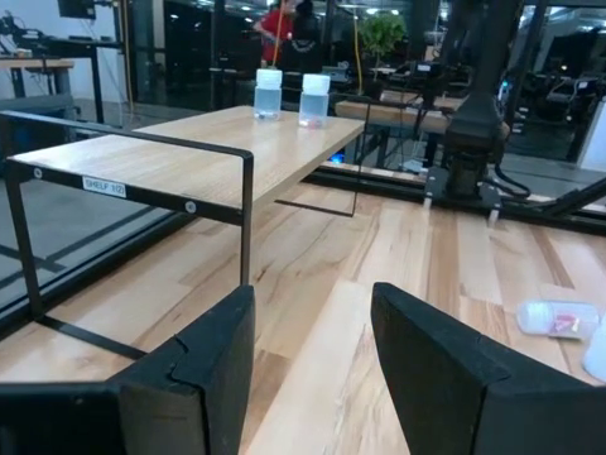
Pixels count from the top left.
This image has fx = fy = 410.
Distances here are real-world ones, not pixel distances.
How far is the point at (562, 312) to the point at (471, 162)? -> Approximately 13.6 inches.
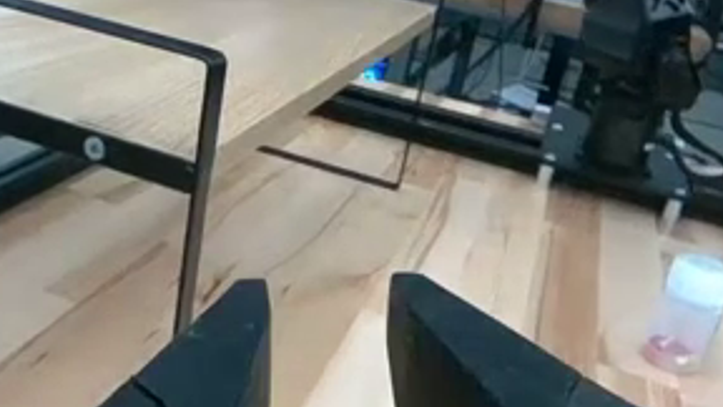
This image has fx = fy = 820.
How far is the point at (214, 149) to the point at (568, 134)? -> Approximately 22.9 inches.
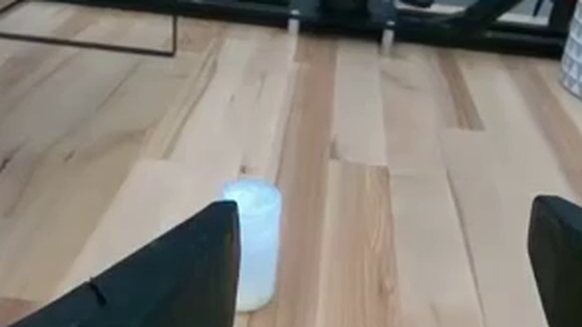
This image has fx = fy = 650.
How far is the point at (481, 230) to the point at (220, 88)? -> Approximately 10.5 inches.
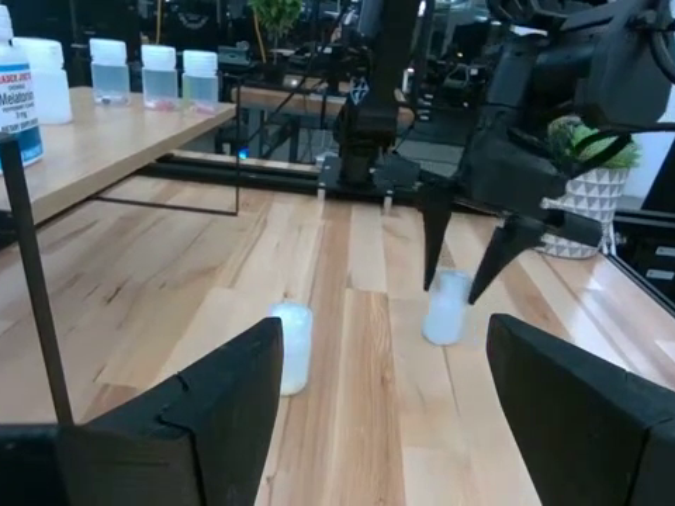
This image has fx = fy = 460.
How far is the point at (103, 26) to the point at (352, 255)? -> Approximately 157.1 inches.
